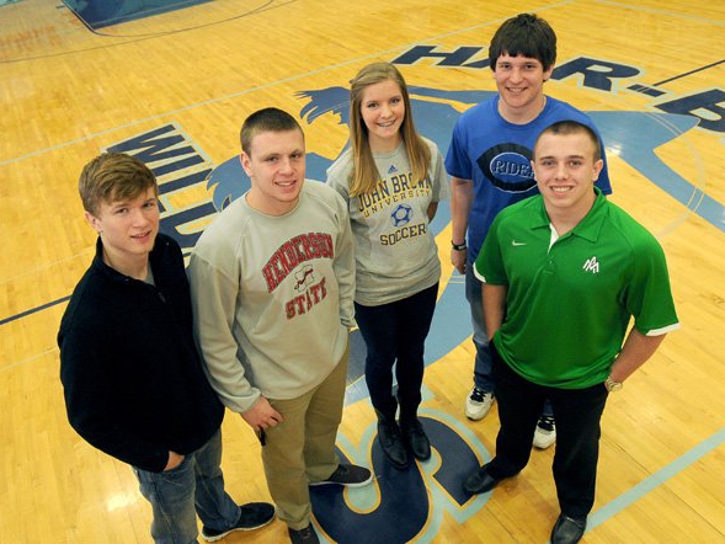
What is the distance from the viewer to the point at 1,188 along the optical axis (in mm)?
6121

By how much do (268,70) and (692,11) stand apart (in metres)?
6.00

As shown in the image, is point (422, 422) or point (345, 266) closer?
point (345, 266)

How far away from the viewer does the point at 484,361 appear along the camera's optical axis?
9.55ft

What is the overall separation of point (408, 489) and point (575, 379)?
1.08 m

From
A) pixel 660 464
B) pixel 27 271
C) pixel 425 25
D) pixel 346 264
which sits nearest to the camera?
pixel 346 264

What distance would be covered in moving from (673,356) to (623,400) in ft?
1.53

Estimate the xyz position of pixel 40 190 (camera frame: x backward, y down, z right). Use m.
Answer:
(-6.00, -0.83, -3.27)

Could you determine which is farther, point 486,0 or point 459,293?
point 486,0

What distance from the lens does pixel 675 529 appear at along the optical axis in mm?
2391

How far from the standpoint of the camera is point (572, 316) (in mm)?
1821

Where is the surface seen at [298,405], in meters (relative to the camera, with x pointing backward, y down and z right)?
(-2.14, 0.48, -0.23)

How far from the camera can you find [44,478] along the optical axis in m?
2.97

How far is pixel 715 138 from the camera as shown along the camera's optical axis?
16.9ft

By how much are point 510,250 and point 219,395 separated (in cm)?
107

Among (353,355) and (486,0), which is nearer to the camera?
(353,355)

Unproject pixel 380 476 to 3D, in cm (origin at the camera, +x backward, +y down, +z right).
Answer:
(-273, 95, 9)

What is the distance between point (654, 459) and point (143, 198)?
2.44 metres

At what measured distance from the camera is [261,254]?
6.01 feet

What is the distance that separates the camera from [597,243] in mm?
1704

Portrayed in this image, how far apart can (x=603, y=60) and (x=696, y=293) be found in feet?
14.2

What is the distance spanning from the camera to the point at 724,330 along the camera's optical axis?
130 inches

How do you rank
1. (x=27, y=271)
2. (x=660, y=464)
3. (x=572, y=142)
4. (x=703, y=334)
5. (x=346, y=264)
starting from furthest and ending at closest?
(x=27, y=271) > (x=703, y=334) > (x=660, y=464) > (x=346, y=264) > (x=572, y=142)
